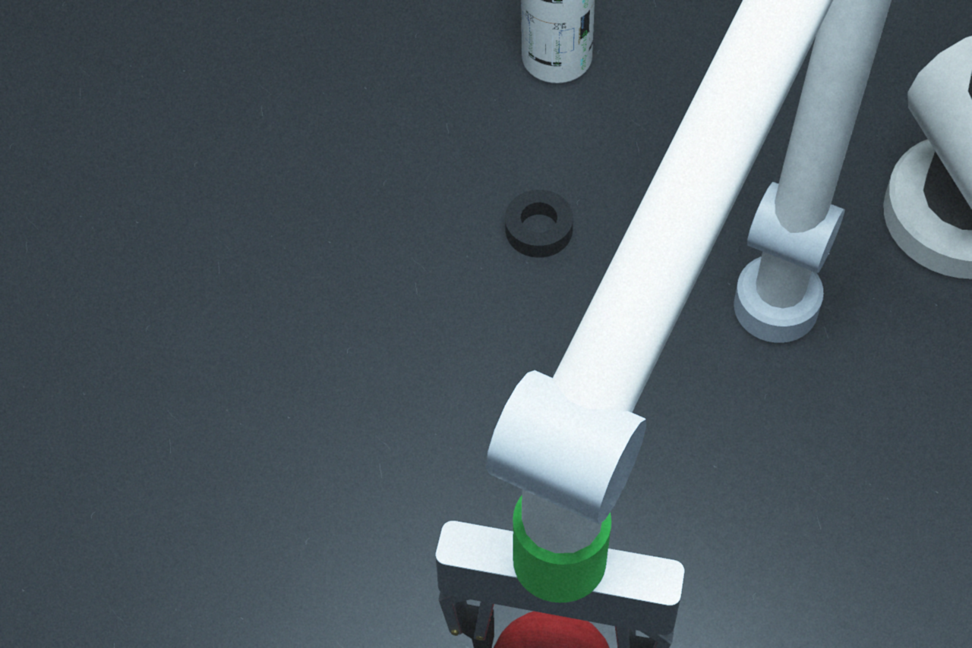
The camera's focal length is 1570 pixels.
Comparing the spot at pixel column 796, row 133 with the spot at pixel column 578, row 73, the nearer to the camera is the spot at pixel column 796, row 133.
Comparing the spot at pixel column 953, row 152 with the spot at pixel column 882, row 44, the nearer to the camera is the spot at pixel column 953, row 152.
In this image, the depth of the spot at pixel column 490, row 177 is roughly 1.41 m.
The spot at pixel column 504, row 385 and the spot at pixel column 796, row 133 sit about 0.33 m from each other.
The spot at pixel column 953, row 152 and the spot at pixel column 882, row 44 sit about 0.27 m from each other.
